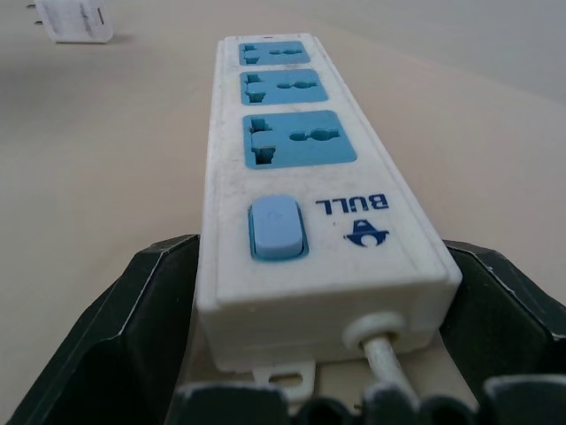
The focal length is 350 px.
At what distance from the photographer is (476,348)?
2.80 inches

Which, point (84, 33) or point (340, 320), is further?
point (84, 33)

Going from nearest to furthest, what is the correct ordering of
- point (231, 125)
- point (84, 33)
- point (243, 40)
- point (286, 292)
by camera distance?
1. point (286, 292)
2. point (231, 125)
3. point (243, 40)
4. point (84, 33)

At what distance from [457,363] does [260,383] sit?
45 millimetres

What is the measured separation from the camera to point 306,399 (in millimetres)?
79

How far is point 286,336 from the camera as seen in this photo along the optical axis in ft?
0.24

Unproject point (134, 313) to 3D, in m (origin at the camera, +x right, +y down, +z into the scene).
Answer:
(-0.025, 0.018, 0.061)

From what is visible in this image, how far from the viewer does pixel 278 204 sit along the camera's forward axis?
0.266 ft

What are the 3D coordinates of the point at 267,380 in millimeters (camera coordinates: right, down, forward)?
(-3, 39, 79)

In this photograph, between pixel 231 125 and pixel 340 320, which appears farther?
pixel 231 125

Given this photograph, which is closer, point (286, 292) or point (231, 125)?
point (286, 292)

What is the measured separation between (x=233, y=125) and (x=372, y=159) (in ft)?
0.15

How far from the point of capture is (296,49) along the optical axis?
163 mm

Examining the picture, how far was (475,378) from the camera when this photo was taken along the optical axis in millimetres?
72

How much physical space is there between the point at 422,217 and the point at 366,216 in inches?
0.51

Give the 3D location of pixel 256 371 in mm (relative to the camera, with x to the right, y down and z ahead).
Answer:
(-5, 36, 79)

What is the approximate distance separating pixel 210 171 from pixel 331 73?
76 mm

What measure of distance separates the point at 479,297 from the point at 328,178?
0.04 m

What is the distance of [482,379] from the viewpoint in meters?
0.07

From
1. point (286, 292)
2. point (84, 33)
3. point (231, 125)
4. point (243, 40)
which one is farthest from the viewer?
point (84, 33)

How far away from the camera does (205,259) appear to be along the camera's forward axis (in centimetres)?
7.4

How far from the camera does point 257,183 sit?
0.09 m
